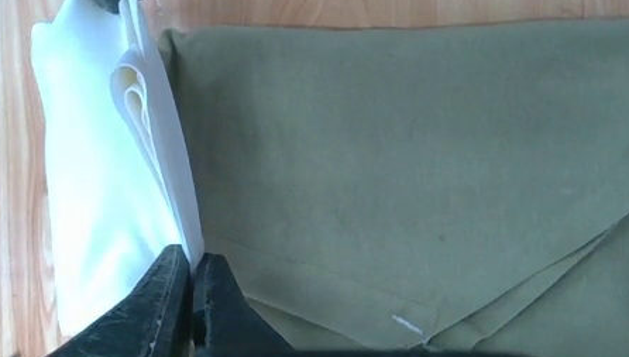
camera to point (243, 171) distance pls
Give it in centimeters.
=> Roughly 18.0 centimeters.
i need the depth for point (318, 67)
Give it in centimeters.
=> Roughly 17.4 centimeters.
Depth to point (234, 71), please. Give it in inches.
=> Roughly 7.0 inches.
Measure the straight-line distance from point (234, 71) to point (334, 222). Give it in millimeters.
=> Roughly 53 millimeters.
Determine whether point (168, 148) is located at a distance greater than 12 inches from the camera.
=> No.
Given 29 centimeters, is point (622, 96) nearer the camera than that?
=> Yes.
